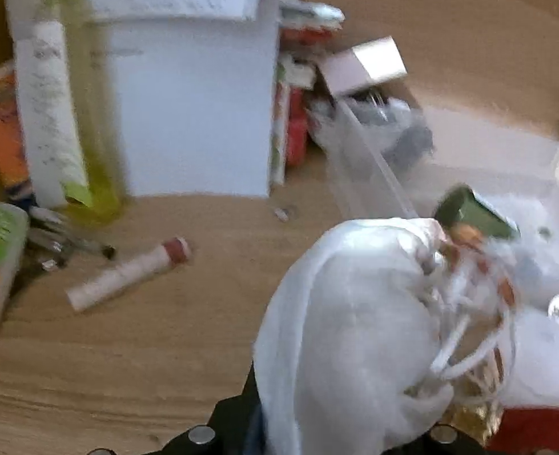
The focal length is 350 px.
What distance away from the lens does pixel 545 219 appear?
290mm

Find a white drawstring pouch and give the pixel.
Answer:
[352,344]

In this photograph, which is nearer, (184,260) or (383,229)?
(383,229)

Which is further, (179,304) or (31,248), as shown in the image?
(31,248)

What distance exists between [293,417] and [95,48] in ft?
0.831

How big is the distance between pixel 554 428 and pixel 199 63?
0.926 feet

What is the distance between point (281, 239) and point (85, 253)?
143 millimetres

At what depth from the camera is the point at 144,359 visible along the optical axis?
16.7cm

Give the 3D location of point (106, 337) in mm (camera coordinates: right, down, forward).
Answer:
(-100, 58, 176)

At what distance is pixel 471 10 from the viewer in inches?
11.42

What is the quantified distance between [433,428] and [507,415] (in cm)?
8.6

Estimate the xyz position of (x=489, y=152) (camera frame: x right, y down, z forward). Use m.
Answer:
(0.186, -0.074, 0.273)

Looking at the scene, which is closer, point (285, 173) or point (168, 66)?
point (168, 66)

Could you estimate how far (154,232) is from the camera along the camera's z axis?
0.246 m

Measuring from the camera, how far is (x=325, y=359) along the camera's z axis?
0.076 metres

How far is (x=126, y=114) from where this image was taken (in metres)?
0.239

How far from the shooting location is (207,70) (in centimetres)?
21.9

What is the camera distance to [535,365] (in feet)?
0.435
